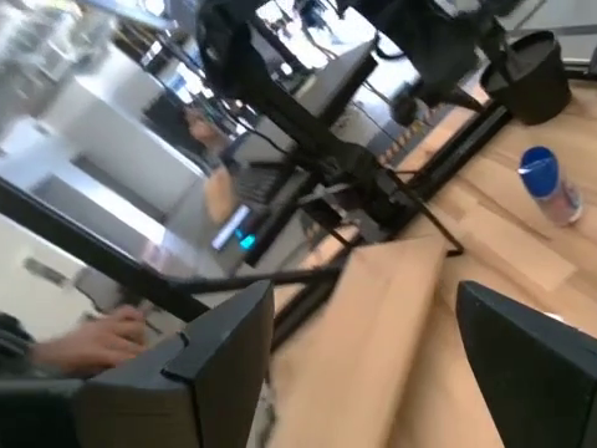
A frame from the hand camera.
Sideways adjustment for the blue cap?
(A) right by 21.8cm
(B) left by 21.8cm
A
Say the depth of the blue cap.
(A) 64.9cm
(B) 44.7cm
B
